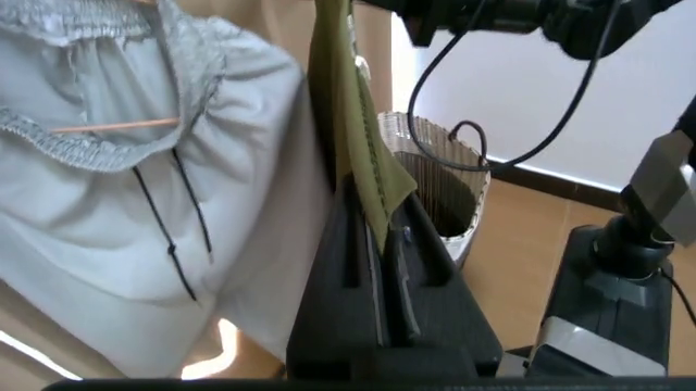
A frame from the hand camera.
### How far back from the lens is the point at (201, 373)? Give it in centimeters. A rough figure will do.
97 cm.

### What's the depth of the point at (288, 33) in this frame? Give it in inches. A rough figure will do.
32 in, roughly.

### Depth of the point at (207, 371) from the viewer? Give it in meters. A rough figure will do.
I'd estimate 0.98 m.

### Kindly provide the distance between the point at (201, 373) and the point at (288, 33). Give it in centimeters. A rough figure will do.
Around 93 cm, point to point.

